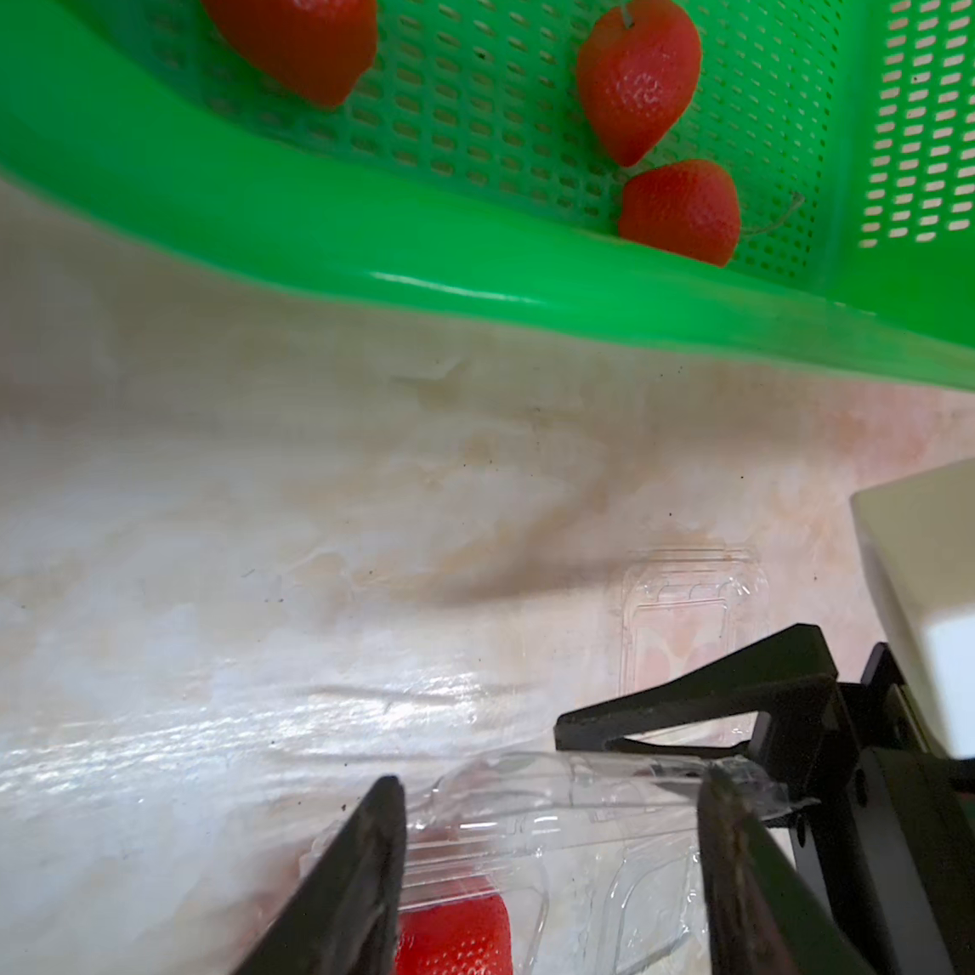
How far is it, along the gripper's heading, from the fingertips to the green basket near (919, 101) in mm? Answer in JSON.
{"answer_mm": 244}
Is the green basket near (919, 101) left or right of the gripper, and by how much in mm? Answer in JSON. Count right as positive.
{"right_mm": 172}
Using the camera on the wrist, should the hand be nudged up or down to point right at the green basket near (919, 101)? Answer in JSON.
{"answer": "up"}
